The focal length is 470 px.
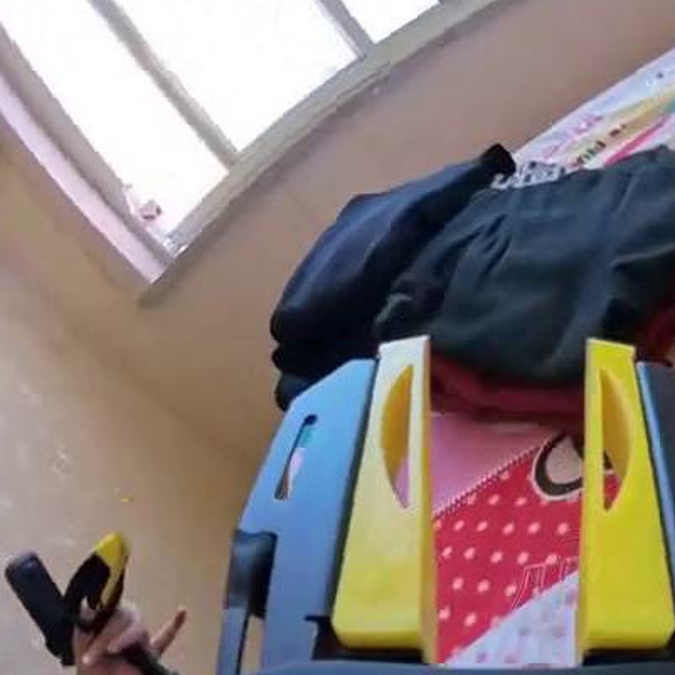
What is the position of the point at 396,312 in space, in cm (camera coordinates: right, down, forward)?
(4.4, -1.9, 35.7)

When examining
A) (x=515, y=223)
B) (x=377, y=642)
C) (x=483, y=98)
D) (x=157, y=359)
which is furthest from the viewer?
(x=157, y=359)

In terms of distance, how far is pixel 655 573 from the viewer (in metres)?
0.052

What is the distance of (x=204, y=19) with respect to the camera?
1144 millimetres

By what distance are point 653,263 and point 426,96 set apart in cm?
98.5

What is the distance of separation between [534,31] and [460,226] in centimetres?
92.3

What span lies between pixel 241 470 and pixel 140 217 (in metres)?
0.785

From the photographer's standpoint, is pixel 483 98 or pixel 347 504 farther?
pixel 483 98

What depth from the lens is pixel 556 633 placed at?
17.8 cm

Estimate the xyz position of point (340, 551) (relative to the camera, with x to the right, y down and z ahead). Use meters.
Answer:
(-0.001, 0.034, 0.072)

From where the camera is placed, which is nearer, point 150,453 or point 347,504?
point 347,504

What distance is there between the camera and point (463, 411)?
13.49 inches

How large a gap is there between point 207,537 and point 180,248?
75.0 cm

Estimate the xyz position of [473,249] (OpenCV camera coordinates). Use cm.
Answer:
(10.4, -7.0, 35.6)

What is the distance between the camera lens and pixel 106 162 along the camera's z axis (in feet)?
4.035

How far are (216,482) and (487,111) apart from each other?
124.0 cm

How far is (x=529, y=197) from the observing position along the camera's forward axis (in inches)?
14.76

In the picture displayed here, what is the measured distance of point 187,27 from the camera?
1151mm

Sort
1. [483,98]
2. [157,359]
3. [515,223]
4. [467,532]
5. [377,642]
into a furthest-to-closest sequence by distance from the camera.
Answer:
[157,359], [483,98], [515,223], [467,532], [377,642]

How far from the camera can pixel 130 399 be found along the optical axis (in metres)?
1.321

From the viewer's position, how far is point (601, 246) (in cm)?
26.4

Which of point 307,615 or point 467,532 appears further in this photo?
point 467,532

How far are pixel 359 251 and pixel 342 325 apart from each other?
0.072 meters
